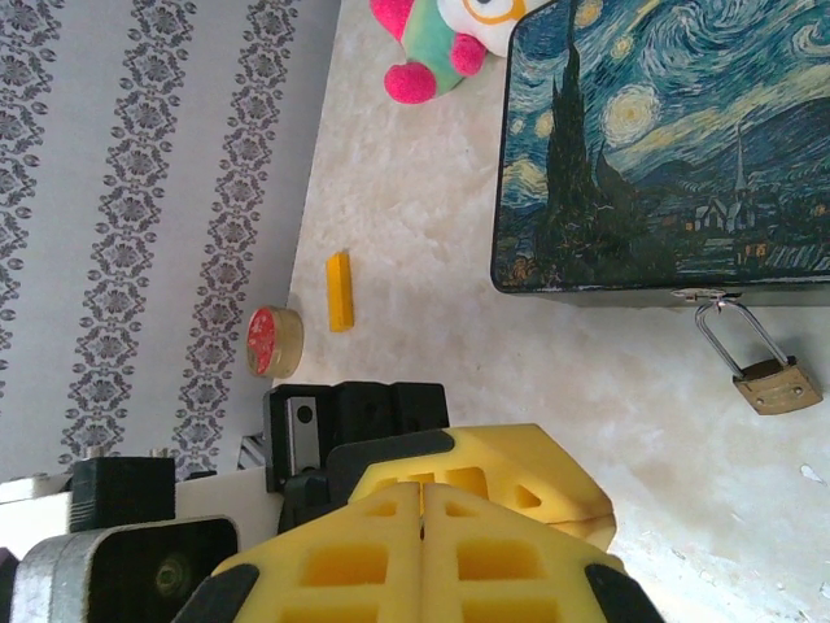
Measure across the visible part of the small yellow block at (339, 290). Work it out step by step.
Real span ≈ 9.3 cm
Edge pixels: (337, 253), (342, 331)
Span in pixels = √((342 - 337)² + (331 - 253)²) = 78 px
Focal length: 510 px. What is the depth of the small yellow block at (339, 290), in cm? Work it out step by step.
Depth = focal length × real span / span in pixels = 510 × 9.3 / 78 = 60.8 cm
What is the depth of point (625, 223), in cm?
25.3
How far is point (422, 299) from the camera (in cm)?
50.0
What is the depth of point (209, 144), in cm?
69.2
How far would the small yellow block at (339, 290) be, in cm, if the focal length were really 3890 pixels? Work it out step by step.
Depth = focal length × real span / span in pixels = 3890 × 9.3 / 78 = 463.8 cm
